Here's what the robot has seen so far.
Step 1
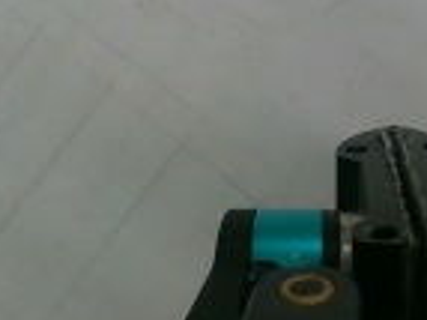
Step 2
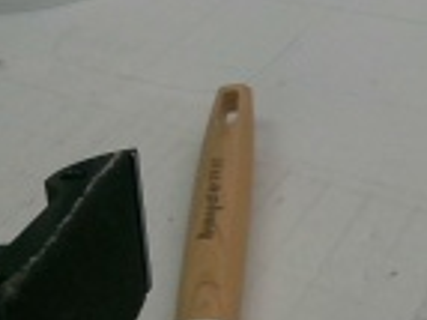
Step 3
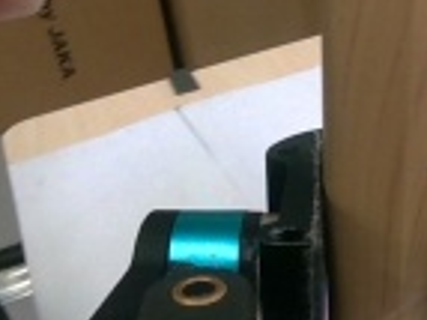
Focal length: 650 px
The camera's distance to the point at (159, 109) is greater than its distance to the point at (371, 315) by 43 cm.
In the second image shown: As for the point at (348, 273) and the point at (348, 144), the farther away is the point at (348, 144).
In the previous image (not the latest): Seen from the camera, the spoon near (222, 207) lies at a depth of 24 cm.
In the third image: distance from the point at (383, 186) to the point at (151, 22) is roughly 180 cm
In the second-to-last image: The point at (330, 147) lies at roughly 28 cm from the camera.
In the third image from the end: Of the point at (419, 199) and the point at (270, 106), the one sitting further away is the point at (270, 106).
